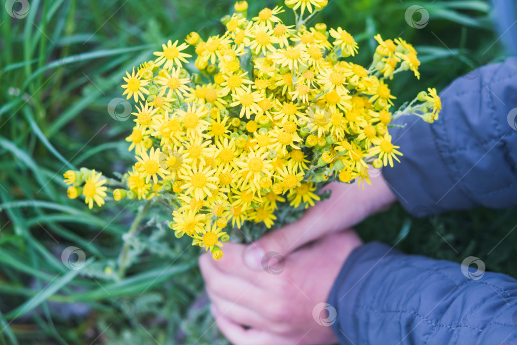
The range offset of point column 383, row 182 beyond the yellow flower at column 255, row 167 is 0.161 m.
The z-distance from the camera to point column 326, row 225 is 0.515 m.
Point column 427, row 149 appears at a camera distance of 0.509 m.
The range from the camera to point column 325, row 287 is 0.528 m.
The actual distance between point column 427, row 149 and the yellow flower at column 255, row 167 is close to 0.194 m.
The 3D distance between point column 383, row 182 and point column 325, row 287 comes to 0.115 m.
